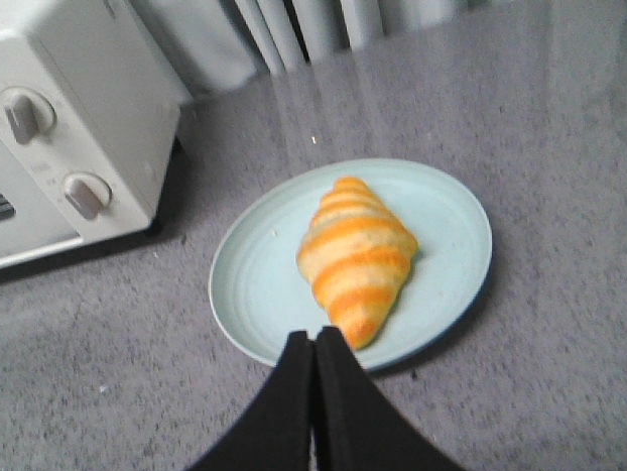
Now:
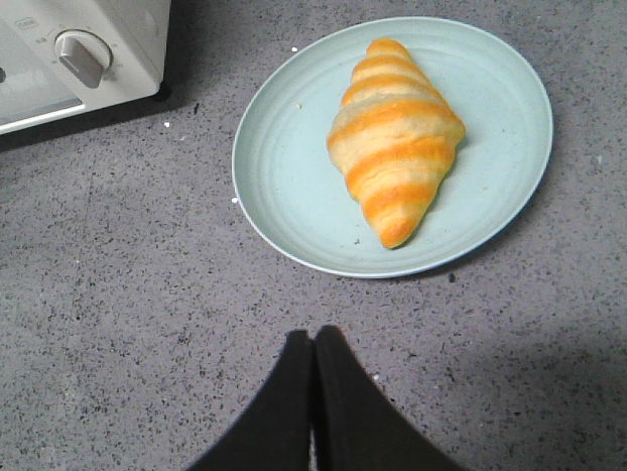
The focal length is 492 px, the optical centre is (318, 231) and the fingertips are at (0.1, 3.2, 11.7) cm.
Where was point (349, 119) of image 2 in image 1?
[314, 235]
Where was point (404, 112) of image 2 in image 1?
[360, 226]
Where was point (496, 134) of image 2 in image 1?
[448, 249]
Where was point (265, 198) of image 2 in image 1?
[239, 310]
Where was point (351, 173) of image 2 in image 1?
[316, 281]
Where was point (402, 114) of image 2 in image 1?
[358, 228]
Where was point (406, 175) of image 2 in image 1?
[365, 280]
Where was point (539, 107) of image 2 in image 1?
[480, 223]
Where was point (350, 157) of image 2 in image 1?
[315, 267]
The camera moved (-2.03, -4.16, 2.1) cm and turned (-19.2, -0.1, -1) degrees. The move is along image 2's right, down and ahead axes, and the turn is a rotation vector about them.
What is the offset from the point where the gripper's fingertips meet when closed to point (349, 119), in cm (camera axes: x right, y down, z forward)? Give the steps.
Same point in image 1: (314, 235)
Lens distortion: small
Without the rotation = (314, 235) rotated by (19.2, 0.1, 1) degrees = (316, 64)
Shift in y = 64 − 119 = -55 px
Pixels from centre = 64 − 231 = -167 px
Depth = (focal length × move down − pixels from centre × move ahead) ÷ shift = (492 × (-4.16) − (-167) × 2.1) ÷ (-55) = (-2046.72 − (-350.7)) ÷ (-55) = -1696.02 ÷ (-55) = 30.8 cm
Right of the camera = (x − centre x) × depth ÷ focal length = (349 − 318) × 30.8 ÷ 492 = 1.9 cm
Down from the camera = (y − centre y) × depth ÷ focal length = (119 − 231) × 30.8 ÷ 492 = -7.0 cm
Offset = (right, down, depth) − fingertips = (1.9, -7.0, 30.8) − (0.1, 3.2, 11.7) = (1.8, -10.2, 19.1) cm
Is that point where the fingertips would close? no
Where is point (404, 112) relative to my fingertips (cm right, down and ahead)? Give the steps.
Same point in image 1: (360, 226)
Lens distortion: small
Without the rotation = (360, 226) rotated by (19.2, 0.1, 1) degrees = (365, 55)
Shift in y = 55 − 112 = -57 px
Pixels from centre = 55 − 231 = -176 px
Depth = (focal length × move down − pixels from centre × move ahead) ÷ shift = (492 × (-4.16) − (-176) × 2.1) ÷ (-57) = (-2046.72 − (-369.6)) ÷ (-57) = -1677.12 ÷ (-57) = 29.4 cm
Right of the camera = (x − centre x) × depth ÷ focal length = (404 − 318) × 29.4 ÷ 492 = 5.1 cm
Down from the camera = (y − centre y) × depth ÷ focal length = (112 − 231) × 29.4 ÷ 492 = -7.1 cm
Offset = (right, down, depth) − fingertips = (5.1, -7.1, 29.4) − (0.1, 3.2, 11.7) = (5.0, -10.3, 17.7) cm
Is that point where the fingertips would close? no
